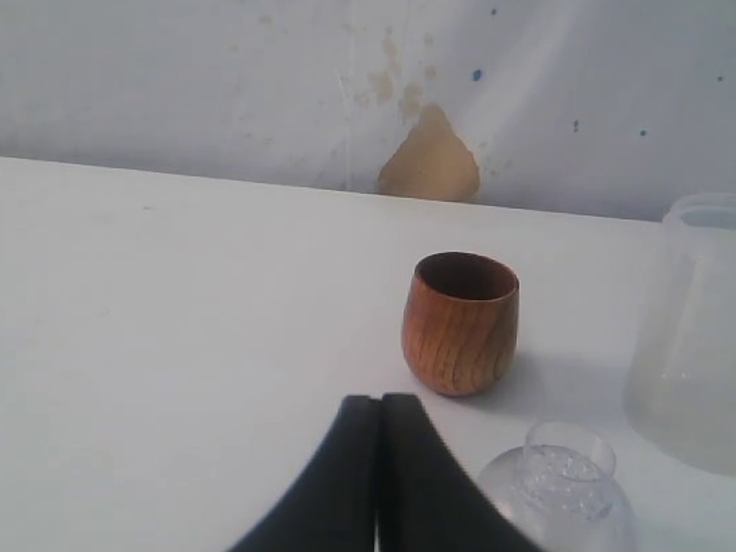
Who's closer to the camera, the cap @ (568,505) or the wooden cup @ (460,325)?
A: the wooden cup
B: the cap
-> B
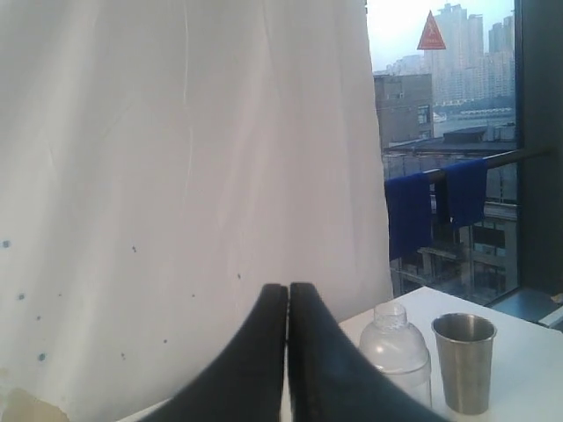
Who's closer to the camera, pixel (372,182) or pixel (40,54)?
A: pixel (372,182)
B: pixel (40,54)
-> B
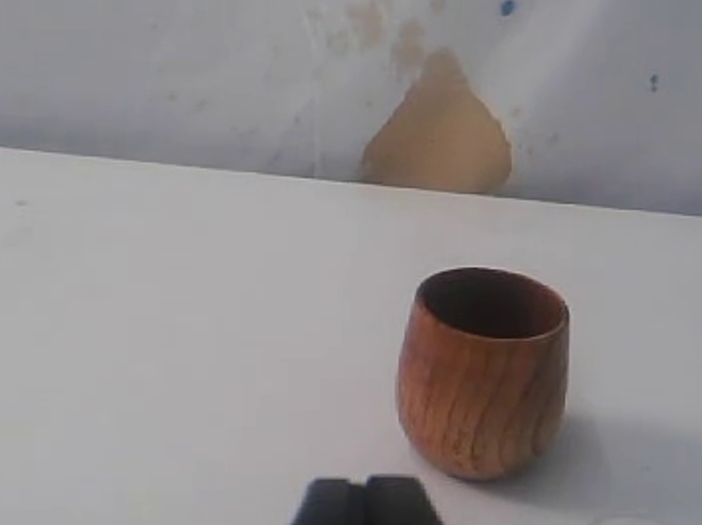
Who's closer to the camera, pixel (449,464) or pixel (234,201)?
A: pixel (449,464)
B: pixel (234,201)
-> A
